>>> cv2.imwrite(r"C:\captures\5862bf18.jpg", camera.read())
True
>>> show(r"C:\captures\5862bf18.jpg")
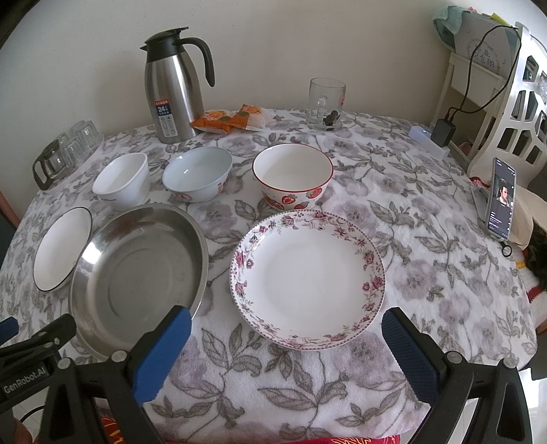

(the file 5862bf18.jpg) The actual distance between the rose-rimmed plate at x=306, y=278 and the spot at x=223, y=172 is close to 22 centimetres.
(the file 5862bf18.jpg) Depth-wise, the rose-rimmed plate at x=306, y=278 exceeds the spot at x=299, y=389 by 8 centimetres.
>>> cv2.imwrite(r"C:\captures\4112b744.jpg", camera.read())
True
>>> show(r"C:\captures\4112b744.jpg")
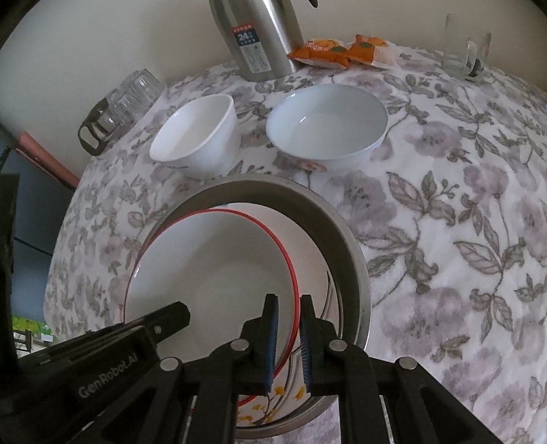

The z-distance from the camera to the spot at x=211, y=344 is 15 centimetres.
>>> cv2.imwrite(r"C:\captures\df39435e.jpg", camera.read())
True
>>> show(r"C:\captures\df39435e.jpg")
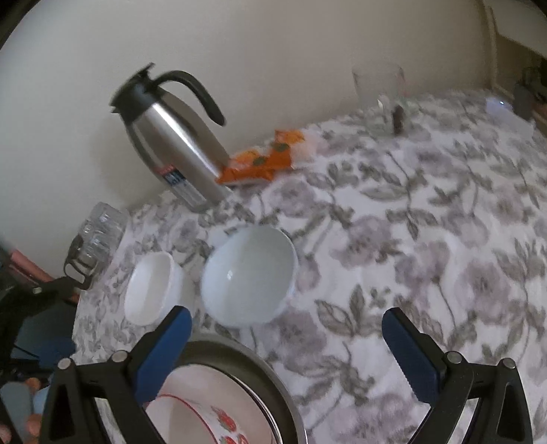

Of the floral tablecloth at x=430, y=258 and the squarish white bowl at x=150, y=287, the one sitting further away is the squarish white bowl.
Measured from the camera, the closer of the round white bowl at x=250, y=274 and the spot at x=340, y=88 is the round white bowl at x=250, y=274.
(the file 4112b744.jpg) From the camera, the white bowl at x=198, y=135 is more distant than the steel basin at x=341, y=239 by 14 centimetres.
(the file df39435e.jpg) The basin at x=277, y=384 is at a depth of 17 centimetres.
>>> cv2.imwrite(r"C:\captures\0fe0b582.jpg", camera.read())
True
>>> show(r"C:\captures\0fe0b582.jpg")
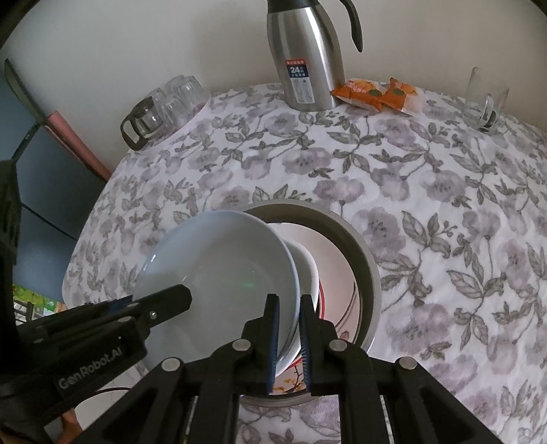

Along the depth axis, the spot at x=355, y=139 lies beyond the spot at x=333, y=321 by 14 centimetres.
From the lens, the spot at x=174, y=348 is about 13 centimetres away.
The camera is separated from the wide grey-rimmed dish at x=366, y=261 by 21 centimetres.
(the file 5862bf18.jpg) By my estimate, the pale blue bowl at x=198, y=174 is 38 centimetres from the camera.
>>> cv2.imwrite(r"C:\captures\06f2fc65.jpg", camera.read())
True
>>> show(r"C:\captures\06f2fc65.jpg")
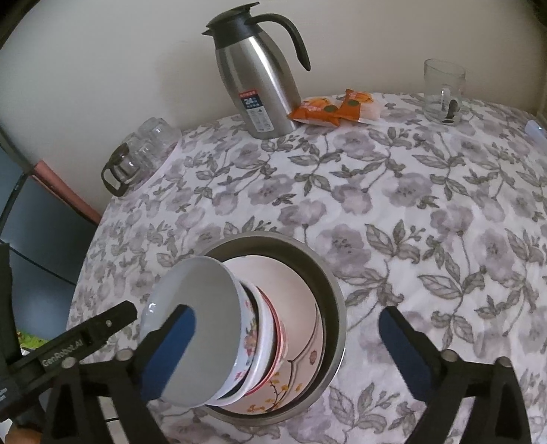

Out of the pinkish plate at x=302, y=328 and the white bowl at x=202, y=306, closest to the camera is the white bowl.
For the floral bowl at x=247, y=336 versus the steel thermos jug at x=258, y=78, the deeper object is the steel thermos jug.
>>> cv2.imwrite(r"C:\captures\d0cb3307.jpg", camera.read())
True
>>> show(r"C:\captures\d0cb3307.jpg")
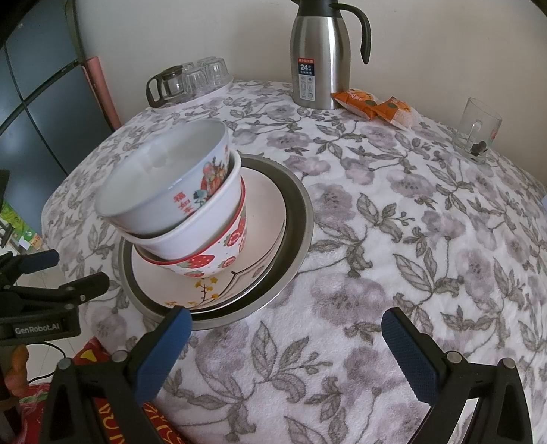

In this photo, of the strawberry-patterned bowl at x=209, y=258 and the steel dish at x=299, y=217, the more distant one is the steel dish.
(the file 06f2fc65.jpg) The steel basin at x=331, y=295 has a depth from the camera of 22 centimetres.
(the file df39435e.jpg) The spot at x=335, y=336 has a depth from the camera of 20 centimetres.
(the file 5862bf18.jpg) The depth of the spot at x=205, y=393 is 19 centimetres.
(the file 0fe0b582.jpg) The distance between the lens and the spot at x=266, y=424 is 18 centimetres.
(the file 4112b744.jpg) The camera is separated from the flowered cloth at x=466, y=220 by 16 centimetres.
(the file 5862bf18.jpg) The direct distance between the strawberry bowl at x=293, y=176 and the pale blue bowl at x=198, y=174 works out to 16 centimetres.
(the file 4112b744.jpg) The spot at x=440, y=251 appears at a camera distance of 16 centimetres.
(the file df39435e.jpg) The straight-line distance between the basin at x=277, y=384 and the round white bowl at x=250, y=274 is 13 centimetres.
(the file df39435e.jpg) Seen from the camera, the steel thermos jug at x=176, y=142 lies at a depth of 32 centimetres.
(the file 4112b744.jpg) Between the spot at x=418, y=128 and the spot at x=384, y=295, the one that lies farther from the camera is the spot at x=418, y=128.
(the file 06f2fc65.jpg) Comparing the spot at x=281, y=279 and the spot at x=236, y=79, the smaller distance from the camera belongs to the spot at x=281, y=279.
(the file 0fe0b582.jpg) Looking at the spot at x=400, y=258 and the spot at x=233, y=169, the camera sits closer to the spot at x=400, y=258.
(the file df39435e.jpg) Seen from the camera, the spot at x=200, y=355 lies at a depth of 22 centimetres.
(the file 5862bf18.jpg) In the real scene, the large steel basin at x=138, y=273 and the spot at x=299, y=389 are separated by 26 centimetres, point to point.
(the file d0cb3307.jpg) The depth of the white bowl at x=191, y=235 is 15 centimetres.
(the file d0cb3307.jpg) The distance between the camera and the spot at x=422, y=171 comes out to 30 centimetres.
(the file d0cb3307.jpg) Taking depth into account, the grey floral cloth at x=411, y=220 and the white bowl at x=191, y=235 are 25 centimetres apart.
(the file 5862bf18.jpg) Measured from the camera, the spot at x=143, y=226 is 32 centimetres away.
